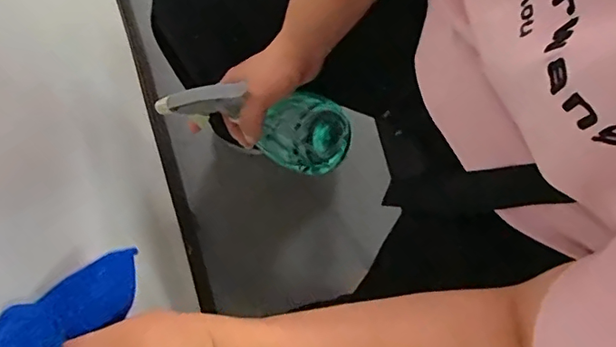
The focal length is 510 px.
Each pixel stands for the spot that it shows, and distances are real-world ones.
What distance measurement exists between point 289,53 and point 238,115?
0.075 metres

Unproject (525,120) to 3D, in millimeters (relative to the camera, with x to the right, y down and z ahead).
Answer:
(108, -27, 258)

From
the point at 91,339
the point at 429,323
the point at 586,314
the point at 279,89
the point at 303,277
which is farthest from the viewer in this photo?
the point at 303,277

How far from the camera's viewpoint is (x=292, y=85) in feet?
1.482

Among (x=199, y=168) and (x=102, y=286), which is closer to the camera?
(x=102, y=286)

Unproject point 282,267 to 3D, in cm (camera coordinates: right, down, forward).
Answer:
(-5.0, 17.1, 95.8)

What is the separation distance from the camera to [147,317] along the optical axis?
0.309m

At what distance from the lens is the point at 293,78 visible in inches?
17.64

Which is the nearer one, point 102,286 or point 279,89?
point 102,286

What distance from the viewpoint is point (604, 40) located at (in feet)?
0.662

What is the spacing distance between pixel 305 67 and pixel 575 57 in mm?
268

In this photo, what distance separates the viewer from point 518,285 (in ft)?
1.094

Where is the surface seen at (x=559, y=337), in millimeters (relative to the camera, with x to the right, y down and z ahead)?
(117, 76, 252)

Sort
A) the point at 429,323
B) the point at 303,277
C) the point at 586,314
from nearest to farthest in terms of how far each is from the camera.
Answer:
the point at 586,314
the point at 429,323
the point at 303,277

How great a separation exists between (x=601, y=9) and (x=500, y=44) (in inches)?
2.38

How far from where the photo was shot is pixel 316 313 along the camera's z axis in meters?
0.353

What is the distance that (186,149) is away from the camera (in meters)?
0.972

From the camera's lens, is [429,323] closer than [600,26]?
No

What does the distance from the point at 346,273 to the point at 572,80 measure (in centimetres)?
75.3

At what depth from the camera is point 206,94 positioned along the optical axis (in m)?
0.447

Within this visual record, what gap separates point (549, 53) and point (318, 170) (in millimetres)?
349

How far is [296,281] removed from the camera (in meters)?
0.945

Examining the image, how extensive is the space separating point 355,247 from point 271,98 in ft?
1.826
